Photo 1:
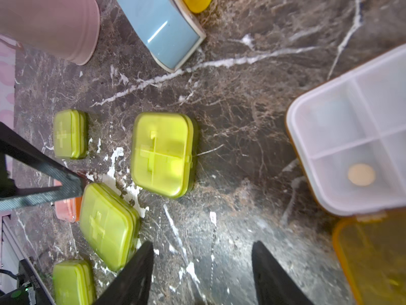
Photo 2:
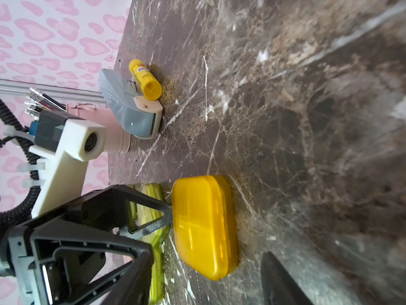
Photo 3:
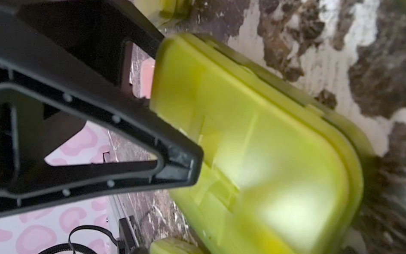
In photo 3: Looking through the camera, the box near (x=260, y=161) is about 0.096 metres away.
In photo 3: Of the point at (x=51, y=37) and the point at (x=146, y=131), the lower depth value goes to the point at (x=146, y=131).
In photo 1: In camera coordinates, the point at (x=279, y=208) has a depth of 0.122 metres.
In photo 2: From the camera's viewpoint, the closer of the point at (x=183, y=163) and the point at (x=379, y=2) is the point at (x=379, y=2).
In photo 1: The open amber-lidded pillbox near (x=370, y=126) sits 0.084 metres from the camera.
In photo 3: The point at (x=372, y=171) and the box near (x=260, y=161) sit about 0.034 metres from each other.
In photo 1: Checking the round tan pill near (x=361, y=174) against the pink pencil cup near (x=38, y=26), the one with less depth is the round tan pill.
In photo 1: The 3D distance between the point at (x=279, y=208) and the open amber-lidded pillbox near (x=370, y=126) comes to 0.068 metres.
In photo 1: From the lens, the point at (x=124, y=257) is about 0.191 metres away.
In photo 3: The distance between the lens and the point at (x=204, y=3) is 0.166 metres.
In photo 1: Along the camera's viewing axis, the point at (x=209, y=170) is 0.151 metres out.
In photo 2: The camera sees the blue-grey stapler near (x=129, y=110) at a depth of 0.237 metres.
